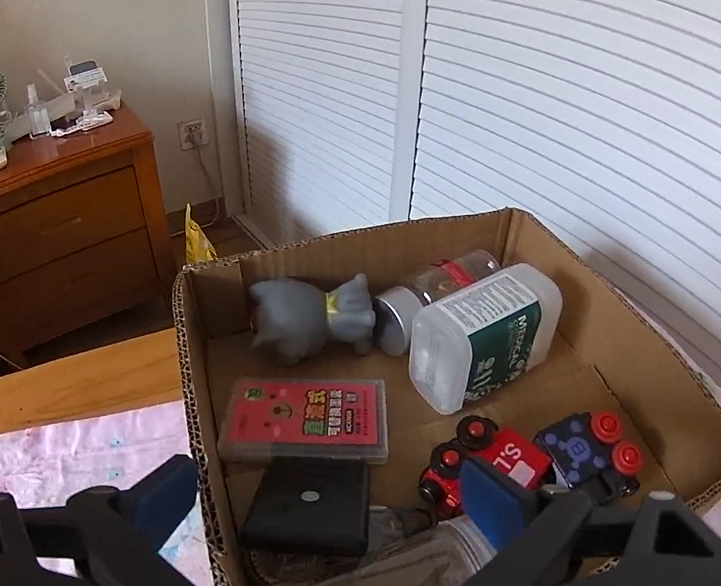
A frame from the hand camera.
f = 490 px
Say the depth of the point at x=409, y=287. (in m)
0.302 m.
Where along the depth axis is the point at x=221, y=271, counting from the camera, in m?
0.295 m.
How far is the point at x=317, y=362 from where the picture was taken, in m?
0.305 m.
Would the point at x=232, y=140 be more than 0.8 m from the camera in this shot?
Yep.
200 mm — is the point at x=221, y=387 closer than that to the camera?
Nope.
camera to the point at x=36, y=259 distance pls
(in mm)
852 mm.
